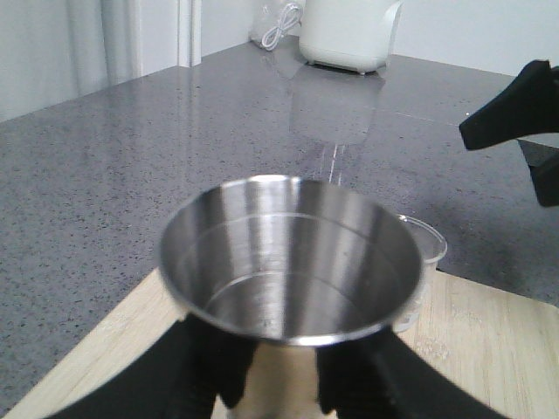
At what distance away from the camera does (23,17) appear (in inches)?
20.10

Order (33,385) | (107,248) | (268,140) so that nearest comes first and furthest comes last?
(33,385), (107,248), (268,140)

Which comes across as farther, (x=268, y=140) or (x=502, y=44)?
(x=502, y=44)

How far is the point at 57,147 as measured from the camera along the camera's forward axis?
0.479 metres

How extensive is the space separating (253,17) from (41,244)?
0.954m

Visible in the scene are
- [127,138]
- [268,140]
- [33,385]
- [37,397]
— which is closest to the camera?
[37,397]

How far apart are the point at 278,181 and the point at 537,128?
0.283 metres

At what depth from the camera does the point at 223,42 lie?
3.358 ft

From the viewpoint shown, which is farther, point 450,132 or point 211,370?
point 450,132

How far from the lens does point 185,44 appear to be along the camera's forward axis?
0.837 metres

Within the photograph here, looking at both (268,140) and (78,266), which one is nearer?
(78,266)

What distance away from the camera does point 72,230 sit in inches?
13.90

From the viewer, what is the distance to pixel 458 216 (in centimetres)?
46.6

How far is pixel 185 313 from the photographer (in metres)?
0.067

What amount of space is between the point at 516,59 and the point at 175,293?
1390 mm

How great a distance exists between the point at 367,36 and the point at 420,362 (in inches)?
37.73

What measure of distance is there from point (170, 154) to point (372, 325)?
18.26 inches

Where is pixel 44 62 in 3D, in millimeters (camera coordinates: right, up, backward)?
(-302, 166, -559)

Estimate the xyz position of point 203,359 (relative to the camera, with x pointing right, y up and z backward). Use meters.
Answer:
(-0.014, -0.029, -0.076)

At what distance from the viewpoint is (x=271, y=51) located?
1.107 m

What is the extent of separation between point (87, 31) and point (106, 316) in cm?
49.3

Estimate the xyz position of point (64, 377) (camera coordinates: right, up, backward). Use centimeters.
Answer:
(-10.8, -9.3, -21.8)

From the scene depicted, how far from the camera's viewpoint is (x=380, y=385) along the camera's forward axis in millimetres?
67
